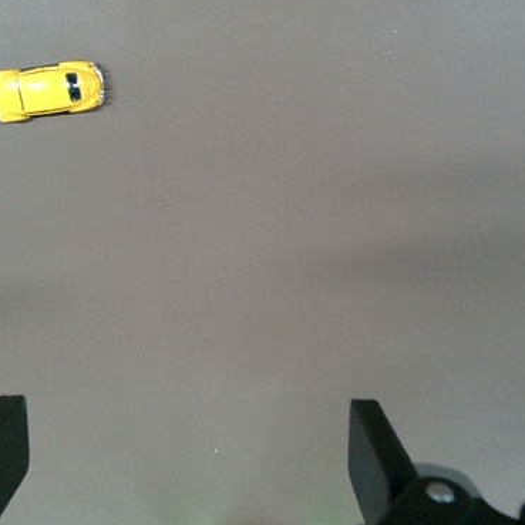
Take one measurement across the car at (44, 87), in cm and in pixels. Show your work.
Real size ≈ 4.3 cm
Opposite edges: (41, 66), (48, 114)
Size in pixels = √((48 - 41)² + (114 - 66)²) = 49 px
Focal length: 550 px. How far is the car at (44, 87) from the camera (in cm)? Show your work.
Distance from the camera = focal length × real size / size in pixels = 550 × 4.3 / 49 = 48.3 cm
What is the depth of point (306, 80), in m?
0.52
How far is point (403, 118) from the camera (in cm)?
53.1
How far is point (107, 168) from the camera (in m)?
0.55
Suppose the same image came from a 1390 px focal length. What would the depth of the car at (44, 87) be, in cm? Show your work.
Distance from the camera = focal length × real size / size in pixels = 1390 × 4.3 / 49 = 122.0 cm
